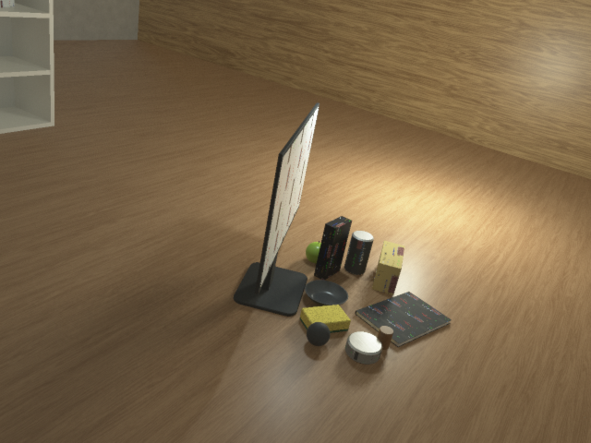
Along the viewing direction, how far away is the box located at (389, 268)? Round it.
1.5 metres
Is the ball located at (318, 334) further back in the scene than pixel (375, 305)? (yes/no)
no
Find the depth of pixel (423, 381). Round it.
1.2 metres
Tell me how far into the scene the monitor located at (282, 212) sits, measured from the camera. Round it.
1.2 metres
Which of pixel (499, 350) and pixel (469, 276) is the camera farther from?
pixel (469, 276)
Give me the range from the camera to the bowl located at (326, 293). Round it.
1.5 metres
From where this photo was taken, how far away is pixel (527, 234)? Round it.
2.2 metres
